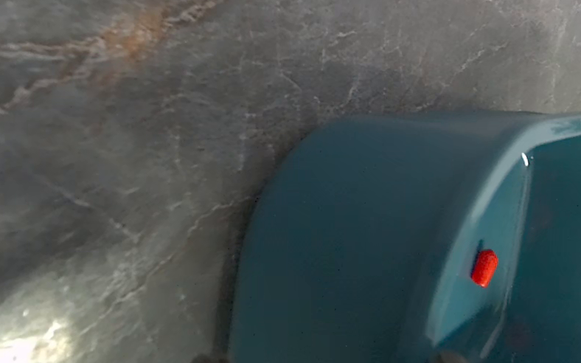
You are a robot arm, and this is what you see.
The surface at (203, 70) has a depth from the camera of 121mm.
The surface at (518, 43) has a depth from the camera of 260mm.
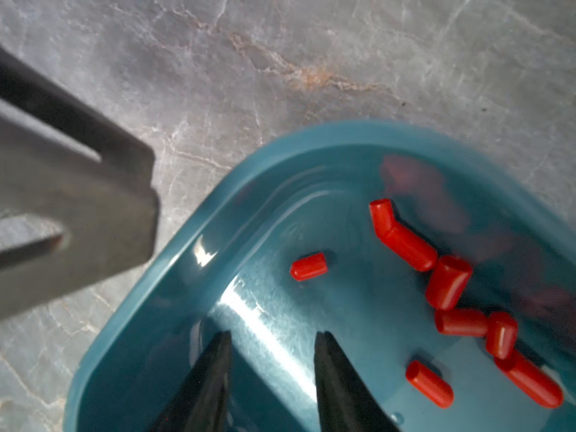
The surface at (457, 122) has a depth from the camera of 117mm.
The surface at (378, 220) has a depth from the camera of 117mm.
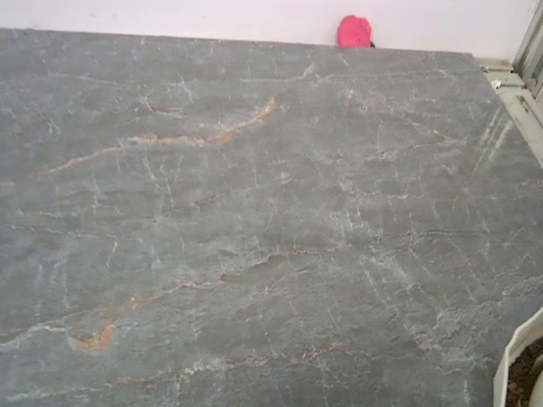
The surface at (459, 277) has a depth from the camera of 242mm.
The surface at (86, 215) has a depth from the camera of 268mm.
